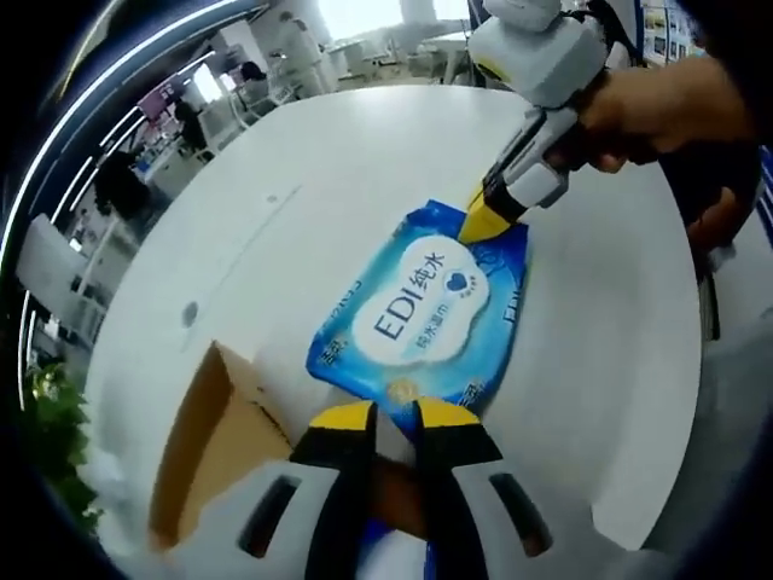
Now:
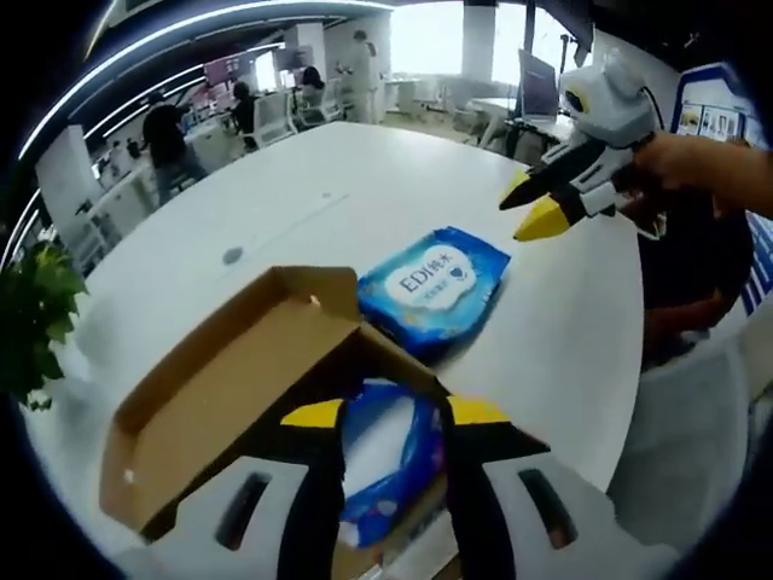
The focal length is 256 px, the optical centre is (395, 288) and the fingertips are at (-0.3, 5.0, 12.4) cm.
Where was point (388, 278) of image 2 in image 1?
[355, 324]
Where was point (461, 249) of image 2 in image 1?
[455, 237]
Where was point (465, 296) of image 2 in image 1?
[478, 320]
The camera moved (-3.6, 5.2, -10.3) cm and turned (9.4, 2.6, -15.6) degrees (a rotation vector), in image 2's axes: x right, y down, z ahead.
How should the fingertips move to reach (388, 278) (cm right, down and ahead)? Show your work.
In image 1: (355, 324)
Lens distortion: small
Corrected for the turn = (355, 324) rotated by (-9.4, -2.6, 15.6) degrees = (327, 354)
Parallax in y = 354 - 278 = 76 px
Pixels from centre = 354 - 288 = 66 px
Depth = (focal length × move down - pixels from centre × move ahead) / parallax = (256 × 5.2 - 66 × (-10.3)) / 76 = (1331.2 - (-679.8)) / 76 = 2011 / 76 = 26.5 cm
Right of the camera = (x - centre x) × depth / focal length = (388 - 395) × 26.5 / 256 = -0.7 cm
Down from the camera = (y - centre y) × depth / focal length = (278 - 288) × 26.5 / 256 = -1.0 cm
From the fingertips = (right, down, depth) - fingertips = (-0.7, -1.0, 26.5) - (-0.3, 5.0, 12.4) = (-0.4, -6.0, 14.1) cm
If I closed now, would that point be between the fingertips? no
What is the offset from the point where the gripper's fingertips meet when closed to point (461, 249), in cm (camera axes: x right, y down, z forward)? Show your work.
In image 1: (455, 237)
Lens distortion: small
Corrected for the turn = (455, 237) rotated by (-9.4, -2.6, 15.6) degrees = (448, 295)
Parallax in y = 295 - 249 = 46 px
Pixels from centre = 295 - 288 = 7 px
Depth = (focal length × move down - pixels from centre × move ahead) / parallax = (256 × 5.2 - 7 × (-10.3)) / 46 = (1331.2 - (-72.1)) / 46 = 1403.3 / 46 = 30.5 cm
Right of the camera ≈ 8.1 cm
Down from the camera ≈ -4.7 cm
From the fingertips = (right, down, depth) - fingertips = (8.1, -4.7, 30.5) - (-0.3, 5.0, 12.4) = (8.4, -9.7, 18.1) cm
If I closed now, would that point be between the fingertips? no
